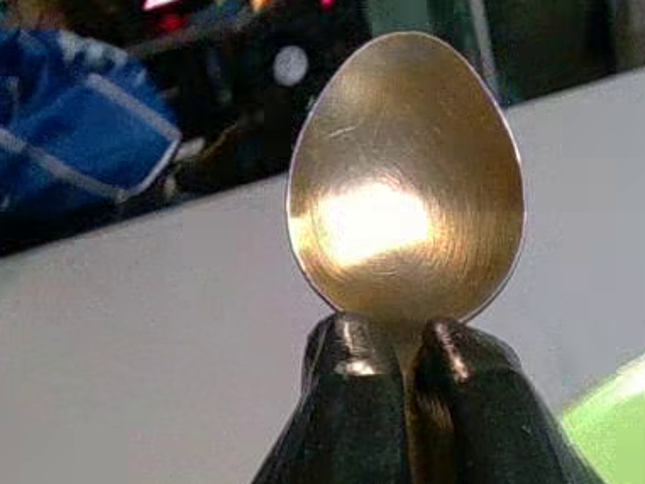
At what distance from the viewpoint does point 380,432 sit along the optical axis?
68mm

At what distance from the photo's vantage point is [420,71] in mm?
132

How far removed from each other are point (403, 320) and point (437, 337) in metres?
0.028

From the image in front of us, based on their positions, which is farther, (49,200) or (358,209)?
(49,200)

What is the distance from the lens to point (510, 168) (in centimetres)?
12.5

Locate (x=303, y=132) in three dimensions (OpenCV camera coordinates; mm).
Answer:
(-3, -21, 132)

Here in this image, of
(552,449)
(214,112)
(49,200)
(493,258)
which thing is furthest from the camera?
(214,112)

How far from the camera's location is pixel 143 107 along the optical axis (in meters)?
0.875

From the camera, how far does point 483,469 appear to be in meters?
0.064

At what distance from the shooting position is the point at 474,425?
0.069 m

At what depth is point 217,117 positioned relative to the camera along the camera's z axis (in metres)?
1.030

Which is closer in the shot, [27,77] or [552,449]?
[552,449]

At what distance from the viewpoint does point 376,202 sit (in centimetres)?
12.6

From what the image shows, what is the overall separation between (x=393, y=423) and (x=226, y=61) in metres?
1.003

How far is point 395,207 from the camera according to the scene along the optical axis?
12.6cm

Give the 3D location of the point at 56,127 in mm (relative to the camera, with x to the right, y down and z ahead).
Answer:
(-317, -135, 843)

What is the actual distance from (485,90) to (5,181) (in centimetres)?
81.4

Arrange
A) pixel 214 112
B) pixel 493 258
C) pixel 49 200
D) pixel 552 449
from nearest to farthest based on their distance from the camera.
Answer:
1. pixel 552 449
2. pixel 493 258
3. pixel 49 200
4. pixel 214 112

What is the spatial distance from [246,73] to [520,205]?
94.1 centimetres

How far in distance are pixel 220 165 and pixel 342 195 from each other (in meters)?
0.826

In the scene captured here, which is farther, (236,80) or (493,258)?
(236,80)

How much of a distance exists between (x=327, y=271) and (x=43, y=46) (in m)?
0.840

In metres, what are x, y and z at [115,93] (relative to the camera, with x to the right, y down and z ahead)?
(-0.253, -0.181, 0.869)
